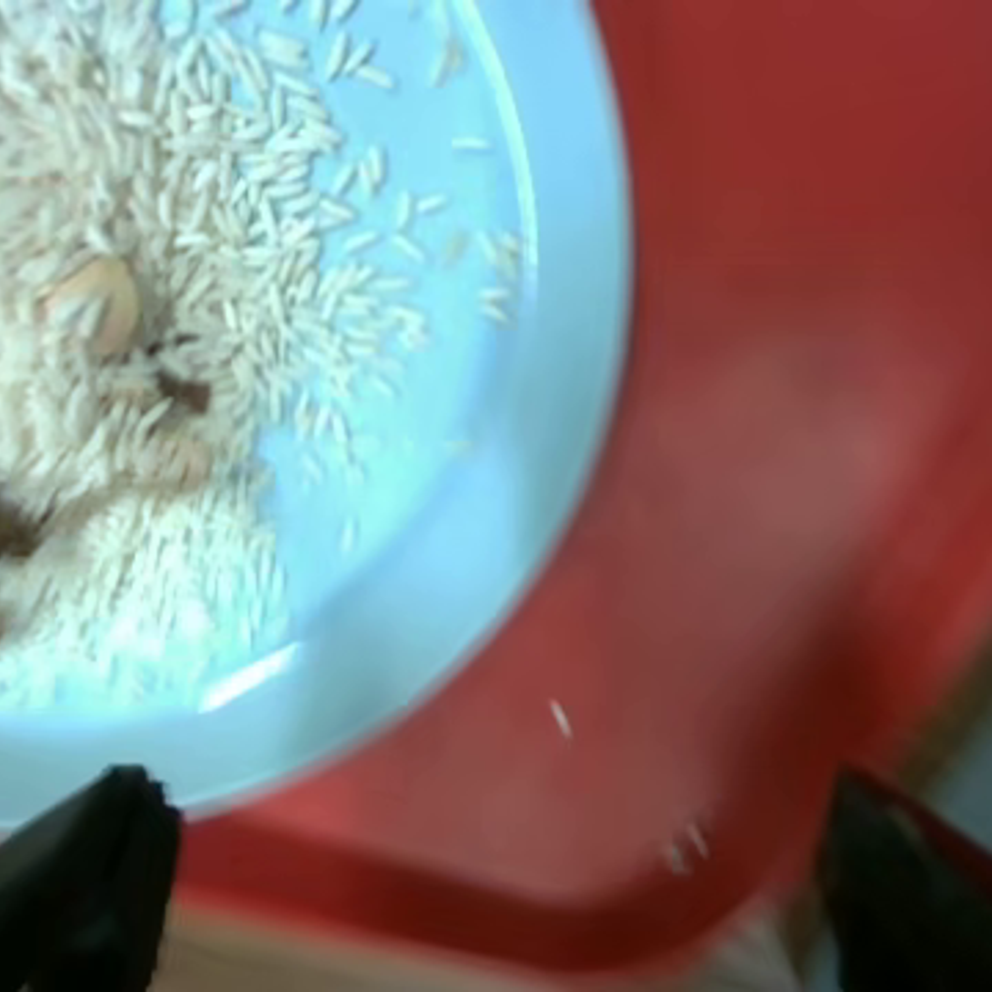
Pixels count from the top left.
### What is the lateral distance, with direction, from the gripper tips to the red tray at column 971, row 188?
My estimate is 97 millimetres to the right.

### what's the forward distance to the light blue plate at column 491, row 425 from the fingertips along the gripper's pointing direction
83 millimetres along the approach axis.

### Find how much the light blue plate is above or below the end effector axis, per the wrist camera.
The light blue plate is 12 millimetres up.

